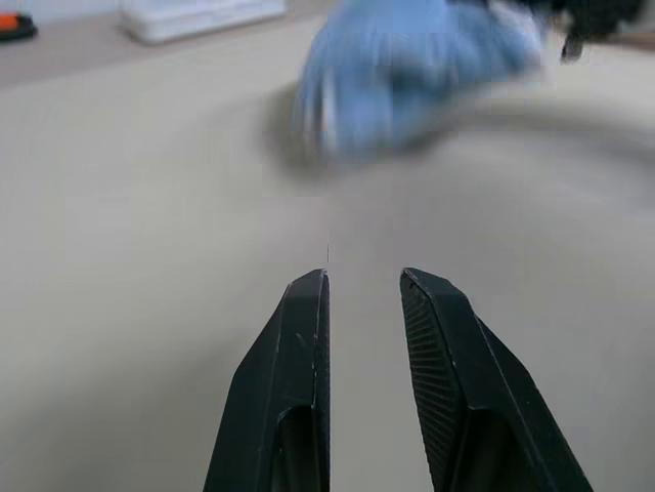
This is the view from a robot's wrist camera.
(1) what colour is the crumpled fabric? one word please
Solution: blue
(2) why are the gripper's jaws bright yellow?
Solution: they're actually black, not yellow
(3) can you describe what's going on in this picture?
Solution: a two-jawed gripper points out over a pale, mostly empty surface. a crumpled piece of cloth sits blurred near the top, with something dark beside it on the right. part of a white object and a small dark and orange item show along the top left.
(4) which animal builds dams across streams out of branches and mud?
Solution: beavers are the ones that build dams like that.
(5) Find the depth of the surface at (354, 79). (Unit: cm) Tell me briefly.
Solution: The depth is 24.1 cm.
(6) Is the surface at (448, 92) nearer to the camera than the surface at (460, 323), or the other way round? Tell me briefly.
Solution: The nearer one is the surface at (460, 323).
